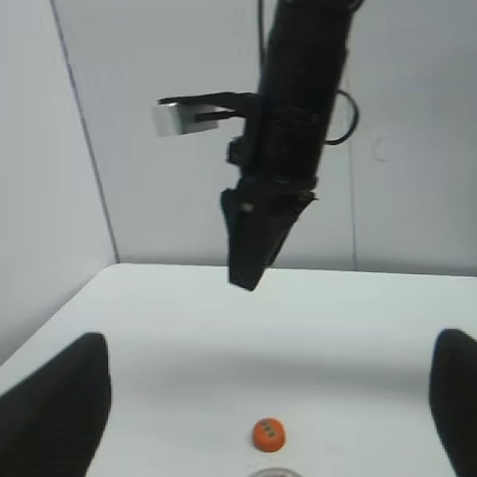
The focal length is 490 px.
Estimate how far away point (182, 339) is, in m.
0.625
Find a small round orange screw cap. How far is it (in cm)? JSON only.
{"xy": [269, 434], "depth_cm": 46.4}
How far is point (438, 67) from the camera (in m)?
0.630
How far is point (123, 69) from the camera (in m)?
0.728
